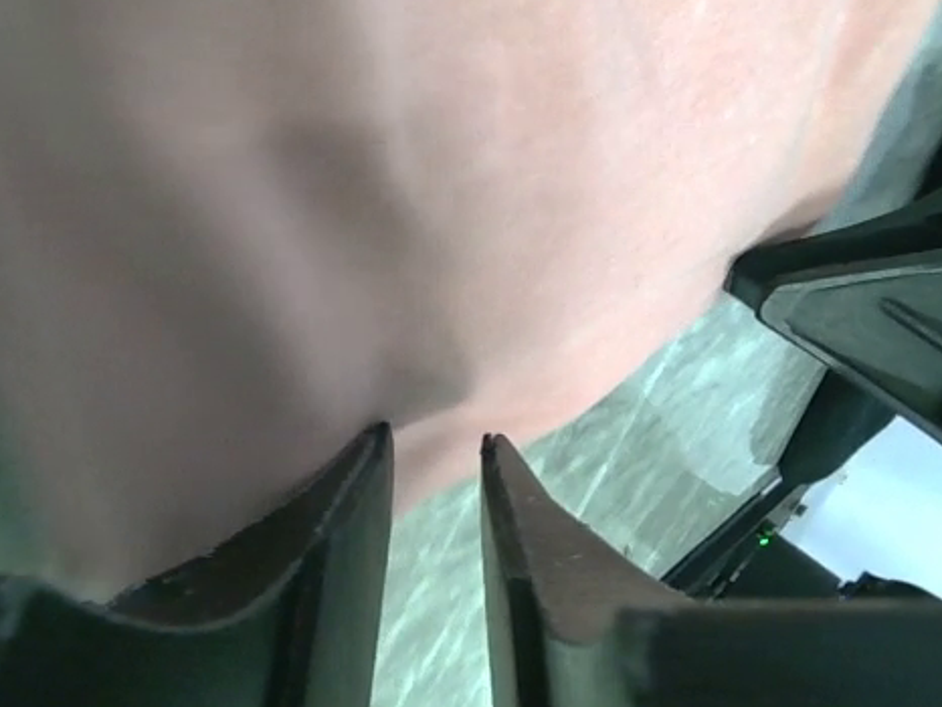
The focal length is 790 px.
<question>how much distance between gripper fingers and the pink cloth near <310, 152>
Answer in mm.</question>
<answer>60 mm</answer>
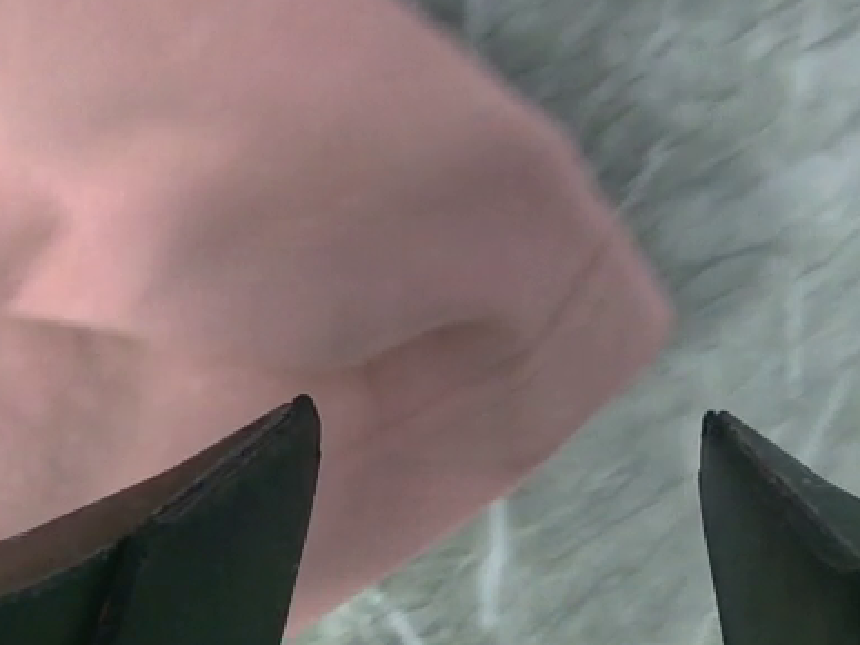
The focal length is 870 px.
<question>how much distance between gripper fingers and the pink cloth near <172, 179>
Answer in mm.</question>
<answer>72 mm</answer>
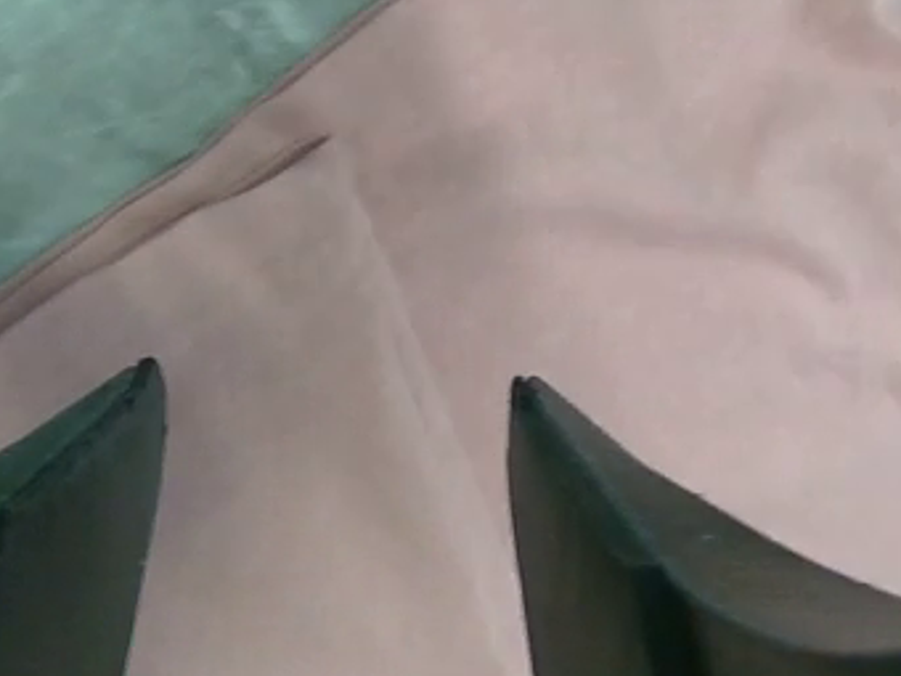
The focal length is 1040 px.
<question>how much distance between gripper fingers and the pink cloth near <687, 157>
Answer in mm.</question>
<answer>181 mm</answer>
